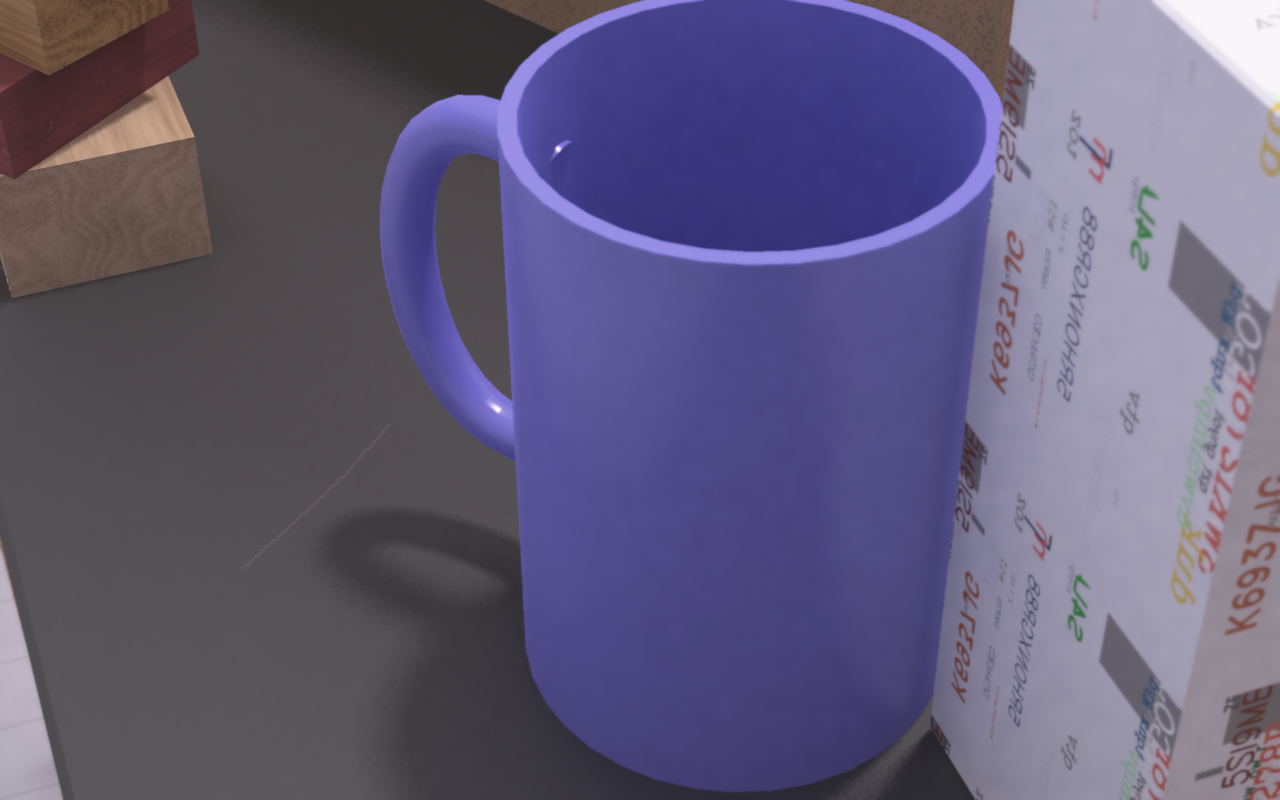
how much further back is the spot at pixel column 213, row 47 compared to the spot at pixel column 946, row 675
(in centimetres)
Around 19.7 centimetres, I think.

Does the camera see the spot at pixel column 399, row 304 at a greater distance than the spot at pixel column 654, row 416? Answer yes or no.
yes

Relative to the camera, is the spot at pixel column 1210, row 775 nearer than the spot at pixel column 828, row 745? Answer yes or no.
yes

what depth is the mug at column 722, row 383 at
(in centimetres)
Close to 32.3 centimetres.

